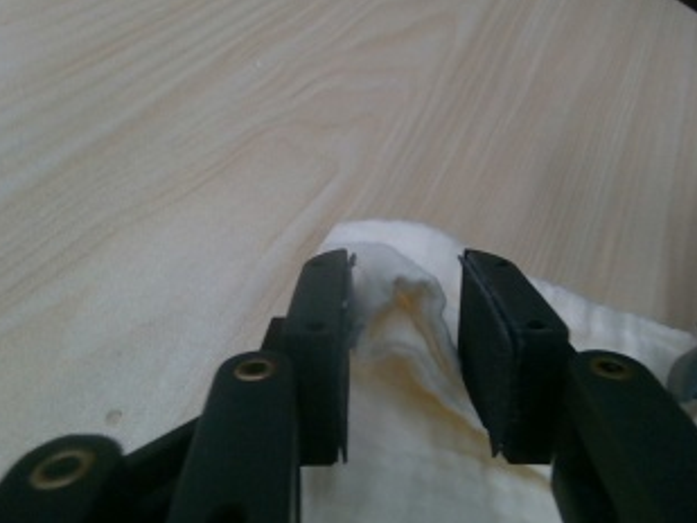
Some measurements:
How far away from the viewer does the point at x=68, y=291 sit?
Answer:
~12.0cm
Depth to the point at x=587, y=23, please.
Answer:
~28.0cm
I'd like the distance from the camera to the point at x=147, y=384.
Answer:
~11.5cm
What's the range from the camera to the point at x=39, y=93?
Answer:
~14.6cm
